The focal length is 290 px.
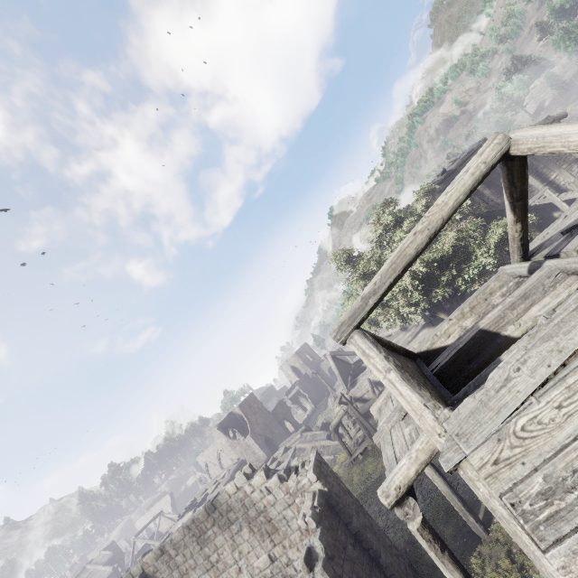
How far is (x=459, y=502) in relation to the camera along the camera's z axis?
33.4 feet

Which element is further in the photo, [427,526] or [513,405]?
[427,526]

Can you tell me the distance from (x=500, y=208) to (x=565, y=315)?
22552mm

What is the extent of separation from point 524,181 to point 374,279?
3.72 metres

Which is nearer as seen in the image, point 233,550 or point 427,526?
point 427,526

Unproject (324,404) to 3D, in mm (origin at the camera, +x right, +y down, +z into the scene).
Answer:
(6021, 19436, 48781)

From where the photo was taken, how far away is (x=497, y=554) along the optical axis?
30.6 feet

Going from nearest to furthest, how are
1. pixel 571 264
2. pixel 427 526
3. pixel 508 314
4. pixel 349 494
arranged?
pixel 427 526
pixel 571 264
pixel 508 314
pixel 349 494

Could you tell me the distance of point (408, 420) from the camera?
7770 mm

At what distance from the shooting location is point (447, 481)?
10344 millimetres

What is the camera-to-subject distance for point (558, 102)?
76188 mm

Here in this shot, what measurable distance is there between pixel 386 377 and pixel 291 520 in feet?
33.1

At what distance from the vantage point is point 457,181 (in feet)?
18.3

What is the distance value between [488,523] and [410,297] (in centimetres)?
999

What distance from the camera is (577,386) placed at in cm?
296

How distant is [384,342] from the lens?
23.9ft

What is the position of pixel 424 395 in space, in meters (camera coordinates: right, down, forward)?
(2.03, 1.58, 4.32)

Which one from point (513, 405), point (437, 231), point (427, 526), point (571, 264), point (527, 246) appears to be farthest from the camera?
point (527, 246)

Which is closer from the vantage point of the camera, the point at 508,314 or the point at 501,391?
the point at 501,391

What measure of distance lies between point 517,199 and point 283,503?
1280 centimetres

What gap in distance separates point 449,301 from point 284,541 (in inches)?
602

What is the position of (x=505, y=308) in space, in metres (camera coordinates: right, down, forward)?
(5.51, 0.49, 7.36)

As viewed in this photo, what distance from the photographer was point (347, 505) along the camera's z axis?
10930mm
